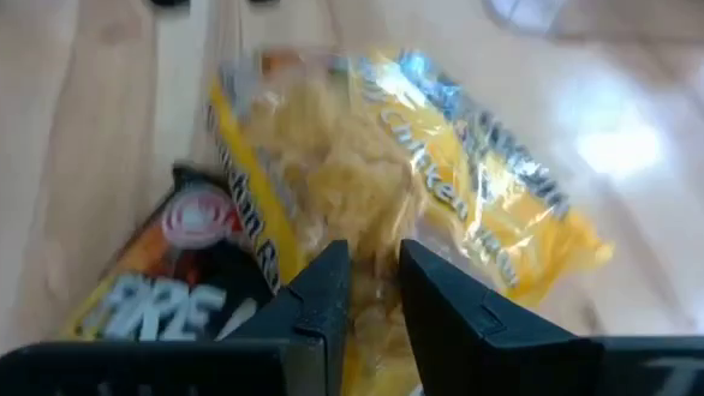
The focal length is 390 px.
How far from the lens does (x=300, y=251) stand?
0.103 m

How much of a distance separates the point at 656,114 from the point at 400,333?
233 millimetres

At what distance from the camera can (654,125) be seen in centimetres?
22.9

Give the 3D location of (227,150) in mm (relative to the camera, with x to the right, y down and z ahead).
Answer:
(-39, -15, 122)

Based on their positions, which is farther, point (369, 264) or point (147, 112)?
point (147, 112)

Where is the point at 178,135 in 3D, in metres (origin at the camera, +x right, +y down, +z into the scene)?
(-0.079, -0.029, 0.176)

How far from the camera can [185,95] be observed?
0.188m

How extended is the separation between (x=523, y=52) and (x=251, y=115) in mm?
196

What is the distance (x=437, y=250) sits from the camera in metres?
0.108

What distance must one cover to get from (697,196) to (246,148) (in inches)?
9.05

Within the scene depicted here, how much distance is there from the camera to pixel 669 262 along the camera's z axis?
0.181m

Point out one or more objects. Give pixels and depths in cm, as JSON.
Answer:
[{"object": "yellow packet", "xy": [419, 161], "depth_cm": 12.1}]

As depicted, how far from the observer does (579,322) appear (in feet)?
0.524

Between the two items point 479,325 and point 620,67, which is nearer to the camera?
point 479,325

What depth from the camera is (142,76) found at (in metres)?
0.190

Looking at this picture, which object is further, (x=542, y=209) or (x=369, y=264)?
(x=542, y=209)

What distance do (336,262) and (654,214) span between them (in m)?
0.186

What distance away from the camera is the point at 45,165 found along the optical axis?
0.158 meters
